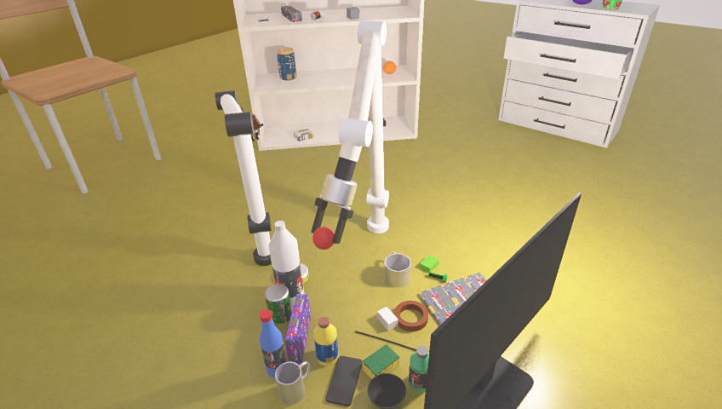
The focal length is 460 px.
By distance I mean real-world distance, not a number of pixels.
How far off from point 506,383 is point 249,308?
2.683 feet

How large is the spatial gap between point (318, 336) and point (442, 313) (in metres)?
0.42

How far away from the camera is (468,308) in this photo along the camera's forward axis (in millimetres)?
862

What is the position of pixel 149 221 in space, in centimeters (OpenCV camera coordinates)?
(-88.8, 7.0, 192.1)

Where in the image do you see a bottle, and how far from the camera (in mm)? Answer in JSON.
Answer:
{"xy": [271, 343], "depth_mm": 1214}

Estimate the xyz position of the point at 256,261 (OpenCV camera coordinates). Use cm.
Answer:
(-38.0, 20.6, 166.9)

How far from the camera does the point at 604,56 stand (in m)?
2.04

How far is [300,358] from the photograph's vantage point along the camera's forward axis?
4.321 ft

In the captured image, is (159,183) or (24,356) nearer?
(24,356)

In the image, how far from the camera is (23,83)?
2002 millimetres

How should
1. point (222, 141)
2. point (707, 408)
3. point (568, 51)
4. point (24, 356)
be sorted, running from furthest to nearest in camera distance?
point (222, 141), point (568, 51), point (24, 356), point (707, 408)

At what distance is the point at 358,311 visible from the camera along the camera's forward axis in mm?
1487

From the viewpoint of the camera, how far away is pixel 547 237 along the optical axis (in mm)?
1069

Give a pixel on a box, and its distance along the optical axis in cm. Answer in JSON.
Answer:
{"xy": [298, 328], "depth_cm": 130.9}

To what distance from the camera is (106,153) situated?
2.42 metres

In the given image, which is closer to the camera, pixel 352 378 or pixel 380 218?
pixel 352 378

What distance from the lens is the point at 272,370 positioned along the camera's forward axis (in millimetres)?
1275

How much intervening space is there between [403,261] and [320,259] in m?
0.32

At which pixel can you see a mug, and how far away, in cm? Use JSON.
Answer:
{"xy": [289, 376], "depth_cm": 126.1}

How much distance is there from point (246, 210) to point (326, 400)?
0.97m
